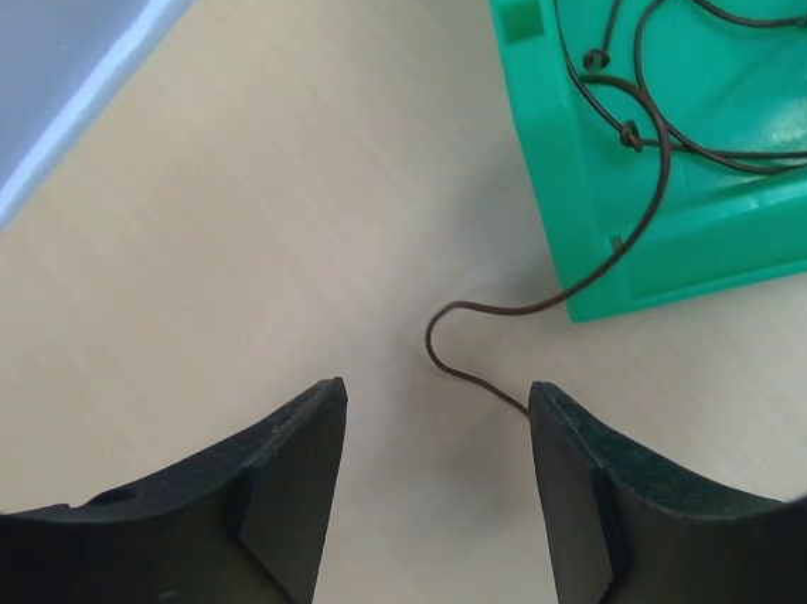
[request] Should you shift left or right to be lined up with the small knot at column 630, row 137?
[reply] right
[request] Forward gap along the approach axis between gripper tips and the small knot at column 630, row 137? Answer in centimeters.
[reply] 5.8 cm
